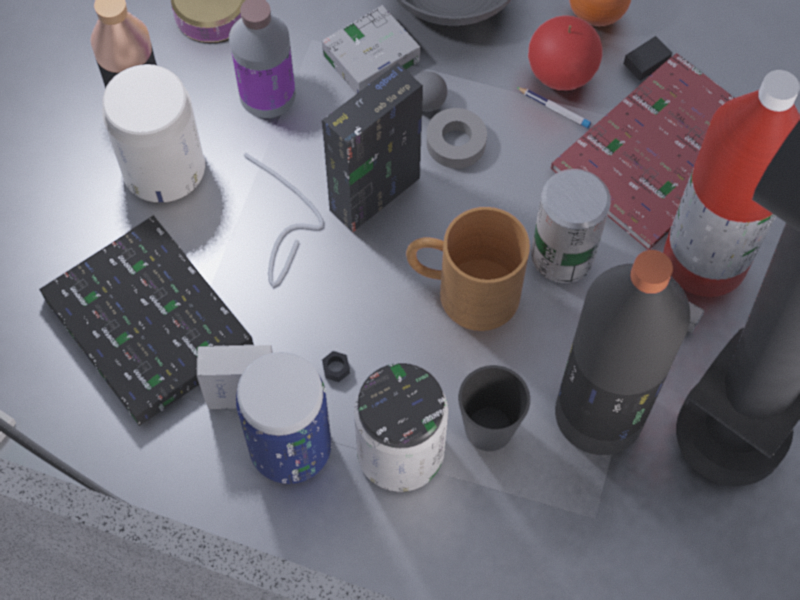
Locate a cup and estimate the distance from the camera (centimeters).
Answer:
(493, 406), 135.5 centimeters

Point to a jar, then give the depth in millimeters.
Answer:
(284, 417), 1204 millimeters

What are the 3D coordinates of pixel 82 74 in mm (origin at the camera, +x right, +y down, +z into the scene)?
(-350, -248, 1533)

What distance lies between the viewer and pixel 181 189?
1446 millimetres

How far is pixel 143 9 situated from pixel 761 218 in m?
0.73

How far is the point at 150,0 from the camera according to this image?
1577 millimetres

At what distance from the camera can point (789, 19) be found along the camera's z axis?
156.9 cm

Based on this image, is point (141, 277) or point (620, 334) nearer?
point (620, 334)

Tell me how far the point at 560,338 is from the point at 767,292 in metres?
0.47

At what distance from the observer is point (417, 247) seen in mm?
1345

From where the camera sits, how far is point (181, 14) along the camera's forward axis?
1.53m

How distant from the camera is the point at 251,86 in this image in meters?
1.46

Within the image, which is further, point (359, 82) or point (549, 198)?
point (359, 82)

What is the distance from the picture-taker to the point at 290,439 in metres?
1.22

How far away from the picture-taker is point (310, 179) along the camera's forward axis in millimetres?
1475

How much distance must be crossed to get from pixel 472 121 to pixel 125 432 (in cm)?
48.8

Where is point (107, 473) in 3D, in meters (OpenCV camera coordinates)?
(-0.280, 0.166, 1.332)

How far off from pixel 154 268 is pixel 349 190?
0.701 feet

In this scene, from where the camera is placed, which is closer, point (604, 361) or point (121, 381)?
point (604, 361)
